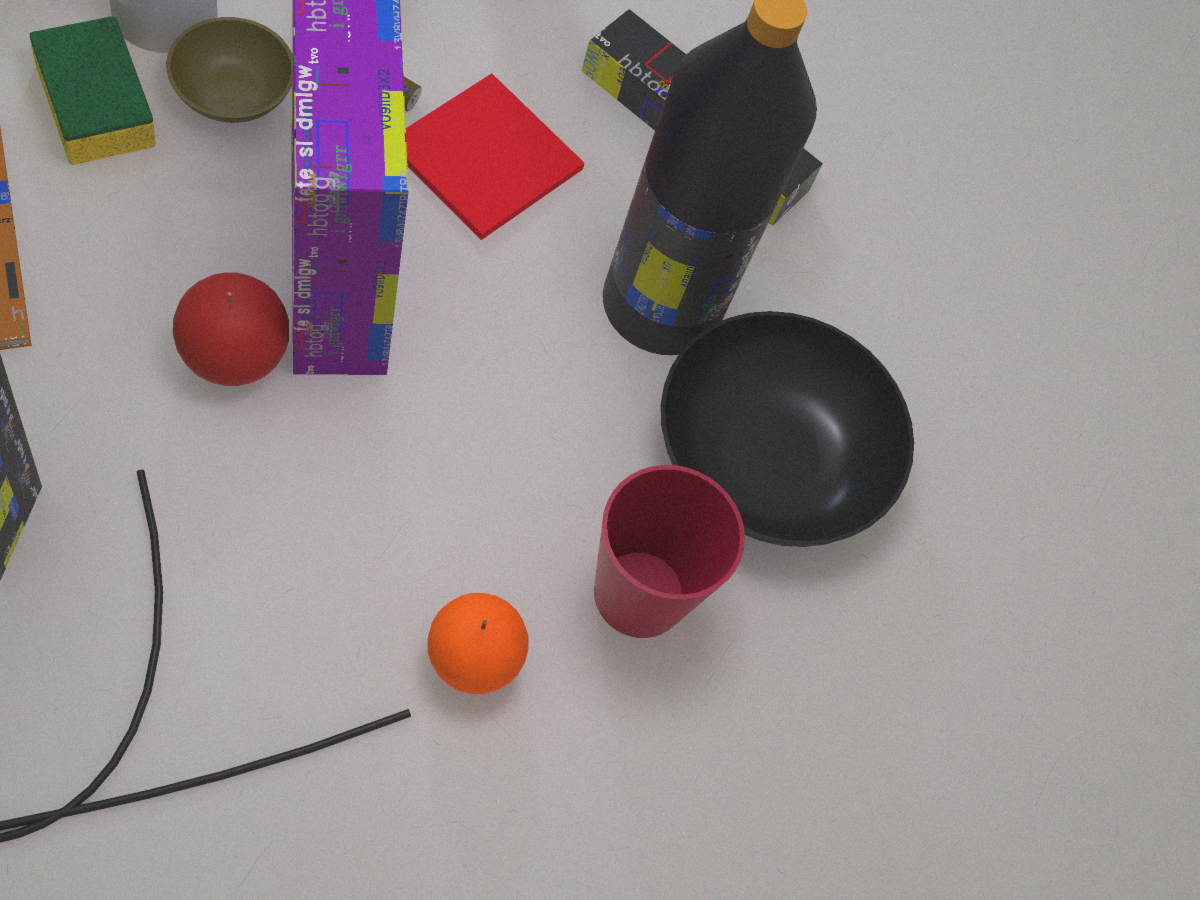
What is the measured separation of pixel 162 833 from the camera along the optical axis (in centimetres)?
94.1

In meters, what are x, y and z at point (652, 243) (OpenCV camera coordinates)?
(0.034, -0.132, 1.040)

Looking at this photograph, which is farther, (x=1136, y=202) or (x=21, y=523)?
(x=1136, y=202)

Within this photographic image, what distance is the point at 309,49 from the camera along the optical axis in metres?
0.937

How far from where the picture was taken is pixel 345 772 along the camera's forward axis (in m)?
0.975

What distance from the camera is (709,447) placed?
1110 millimetres

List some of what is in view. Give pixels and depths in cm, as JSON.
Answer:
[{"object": "bowl", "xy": [230, 69], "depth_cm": 117.9}, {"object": "box", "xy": [346, 183], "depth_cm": 90.1}]

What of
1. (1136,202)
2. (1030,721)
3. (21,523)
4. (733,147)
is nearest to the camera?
(733,147)

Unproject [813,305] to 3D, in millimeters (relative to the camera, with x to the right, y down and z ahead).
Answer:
(155, -105, 1182)

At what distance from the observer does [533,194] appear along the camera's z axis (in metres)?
1.172

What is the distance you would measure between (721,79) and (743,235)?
0.125 metres

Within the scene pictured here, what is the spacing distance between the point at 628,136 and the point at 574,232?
0.326ft

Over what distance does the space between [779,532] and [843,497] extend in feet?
0.191

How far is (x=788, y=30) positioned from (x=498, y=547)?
1.242 ft

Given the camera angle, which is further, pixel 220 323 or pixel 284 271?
pixel 284 271

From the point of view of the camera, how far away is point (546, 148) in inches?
46.93

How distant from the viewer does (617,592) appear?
98.1 centimetres

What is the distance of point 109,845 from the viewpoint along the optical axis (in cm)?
93.3
